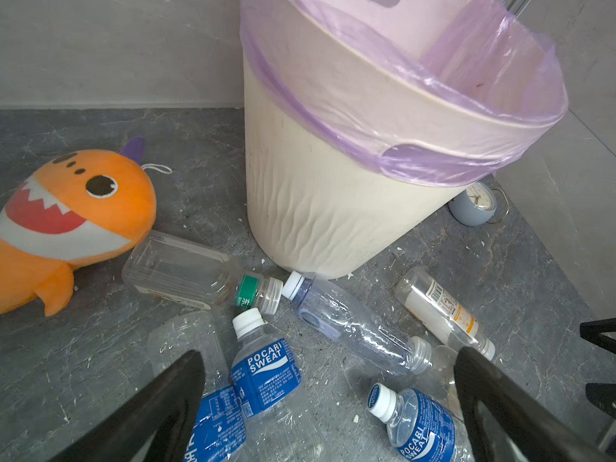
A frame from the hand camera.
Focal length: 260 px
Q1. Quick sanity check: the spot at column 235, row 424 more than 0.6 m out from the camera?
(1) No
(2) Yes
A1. 1

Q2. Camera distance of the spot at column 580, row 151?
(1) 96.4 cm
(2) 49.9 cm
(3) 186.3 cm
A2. 2

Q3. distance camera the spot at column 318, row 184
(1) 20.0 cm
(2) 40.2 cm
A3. 1

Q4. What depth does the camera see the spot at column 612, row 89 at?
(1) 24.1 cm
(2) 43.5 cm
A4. 2

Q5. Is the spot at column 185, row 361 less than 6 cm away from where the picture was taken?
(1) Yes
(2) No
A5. 2

